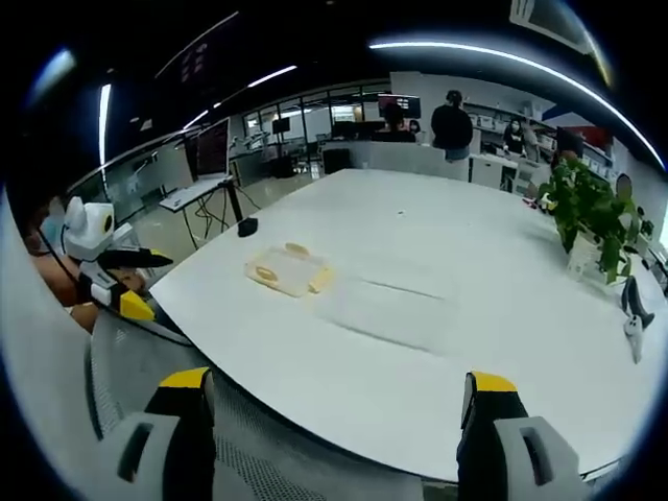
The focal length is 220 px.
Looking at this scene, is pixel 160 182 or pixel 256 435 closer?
pixel 256 435

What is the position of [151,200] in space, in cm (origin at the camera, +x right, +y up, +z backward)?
(-446.5, 159.7, -379.9)

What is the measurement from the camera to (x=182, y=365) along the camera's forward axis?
0.248 meters

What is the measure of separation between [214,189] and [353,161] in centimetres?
380.2

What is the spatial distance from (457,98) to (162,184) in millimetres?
6060

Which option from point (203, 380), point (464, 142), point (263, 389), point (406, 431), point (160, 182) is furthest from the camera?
point (160, 182)

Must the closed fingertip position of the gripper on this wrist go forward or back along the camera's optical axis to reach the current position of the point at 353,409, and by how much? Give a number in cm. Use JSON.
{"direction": "forward", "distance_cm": 8.7}

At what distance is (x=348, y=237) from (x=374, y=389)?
0.377 meters

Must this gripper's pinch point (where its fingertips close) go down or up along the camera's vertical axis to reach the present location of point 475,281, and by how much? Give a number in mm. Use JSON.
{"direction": "up", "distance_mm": 27}

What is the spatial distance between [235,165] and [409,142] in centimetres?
381.6

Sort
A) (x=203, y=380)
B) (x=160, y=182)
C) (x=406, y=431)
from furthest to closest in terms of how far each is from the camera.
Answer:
(x=160, y=182)
(x=406, y=431)
(x=203, y=380)

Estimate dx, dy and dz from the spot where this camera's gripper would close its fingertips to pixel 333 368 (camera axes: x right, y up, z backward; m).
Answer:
(-0.014, -0.077, -0.136)

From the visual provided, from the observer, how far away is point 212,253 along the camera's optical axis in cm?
55.4

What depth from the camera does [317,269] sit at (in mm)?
439

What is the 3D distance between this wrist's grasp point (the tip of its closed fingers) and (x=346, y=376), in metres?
0.151

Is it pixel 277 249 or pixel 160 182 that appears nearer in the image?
pixel 277 249

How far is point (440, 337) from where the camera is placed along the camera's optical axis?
279mm

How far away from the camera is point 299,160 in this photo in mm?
4807

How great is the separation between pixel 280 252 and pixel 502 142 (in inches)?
186.28

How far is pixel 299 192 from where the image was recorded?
90.7cm

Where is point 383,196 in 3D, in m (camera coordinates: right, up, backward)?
(0.177, 0.255, -0.765)

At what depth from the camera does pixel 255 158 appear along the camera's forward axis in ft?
14.469

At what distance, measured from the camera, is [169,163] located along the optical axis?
3901mm

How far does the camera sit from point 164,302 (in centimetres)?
39.8

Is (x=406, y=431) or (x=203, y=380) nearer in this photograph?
(x=203, y=380)

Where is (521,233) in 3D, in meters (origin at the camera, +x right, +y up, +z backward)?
(0.566, 0.101, -0.486)

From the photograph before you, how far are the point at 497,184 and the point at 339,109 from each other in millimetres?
3912
